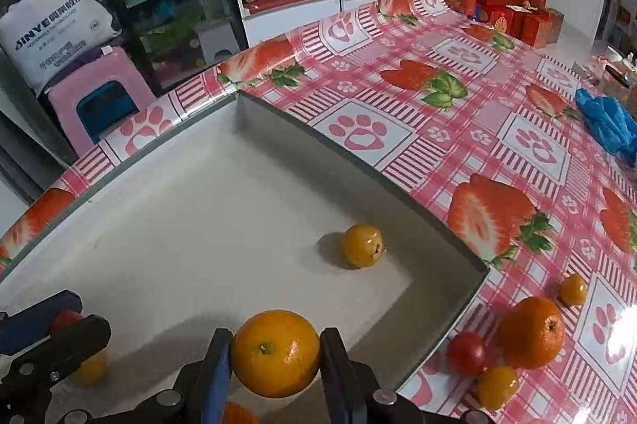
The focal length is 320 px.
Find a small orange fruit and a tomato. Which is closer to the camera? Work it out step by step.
Small orange fruit: pixel (275, 349), depth ≈ 10.0 cm
Tomato: pixel (466, 349), depth ≈ 13.0 cm
Compare the depths: 10.0 < 13.0
Closer: small orange fruit
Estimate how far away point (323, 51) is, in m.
0.282
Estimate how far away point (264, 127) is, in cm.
22.6
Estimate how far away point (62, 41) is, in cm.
59.8
